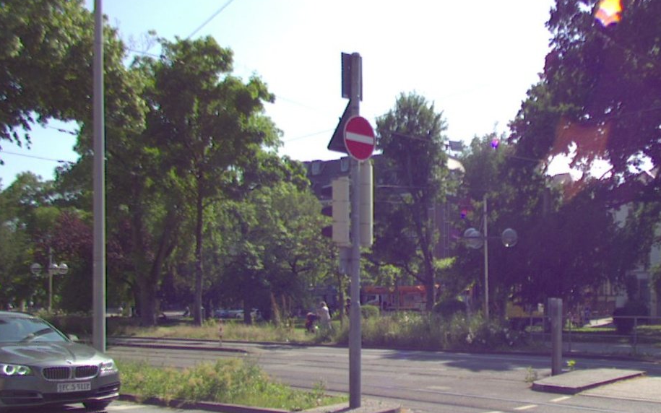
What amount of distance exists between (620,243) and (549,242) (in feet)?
9.87

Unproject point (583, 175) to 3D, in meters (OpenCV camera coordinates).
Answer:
(14.93, -1.82, 41.43)

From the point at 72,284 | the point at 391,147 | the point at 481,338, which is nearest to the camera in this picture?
the point at 481,338

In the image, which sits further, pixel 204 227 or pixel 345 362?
pixel 204 227

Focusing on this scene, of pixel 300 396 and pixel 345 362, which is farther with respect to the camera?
pixel 345 362

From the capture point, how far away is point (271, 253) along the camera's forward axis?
69263mm

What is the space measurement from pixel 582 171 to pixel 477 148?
1003 centimetres

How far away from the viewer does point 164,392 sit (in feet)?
38.6

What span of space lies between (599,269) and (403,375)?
15.5 m

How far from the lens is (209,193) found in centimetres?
3483

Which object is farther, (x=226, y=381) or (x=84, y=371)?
(x=226, y=381)

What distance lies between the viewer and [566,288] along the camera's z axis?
30.3 metres

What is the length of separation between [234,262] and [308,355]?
156 ft

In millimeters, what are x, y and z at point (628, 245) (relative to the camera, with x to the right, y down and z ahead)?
(11774, 1450, 27260)

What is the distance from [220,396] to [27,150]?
13.7 m

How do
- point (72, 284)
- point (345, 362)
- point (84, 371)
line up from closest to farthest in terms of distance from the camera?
point (84, 371) < point (345, 362) < point (72, 284)

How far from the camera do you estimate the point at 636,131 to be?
89.6 ft

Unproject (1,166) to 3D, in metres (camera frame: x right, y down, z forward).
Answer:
(-8.84, -1.00, 21.20)

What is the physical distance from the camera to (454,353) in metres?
21.4

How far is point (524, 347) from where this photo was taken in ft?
68.8

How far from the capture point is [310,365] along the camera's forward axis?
706 inches

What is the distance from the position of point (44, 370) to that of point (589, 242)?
22.1 metres

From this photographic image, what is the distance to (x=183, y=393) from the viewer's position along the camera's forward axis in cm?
1128
